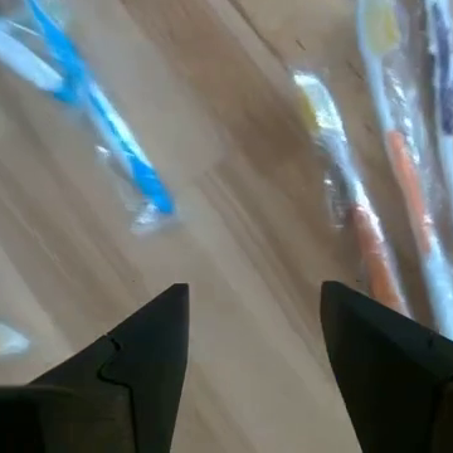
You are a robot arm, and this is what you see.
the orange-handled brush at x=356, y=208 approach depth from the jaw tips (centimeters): 9
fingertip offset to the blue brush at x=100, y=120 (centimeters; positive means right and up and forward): -8, +3, +12
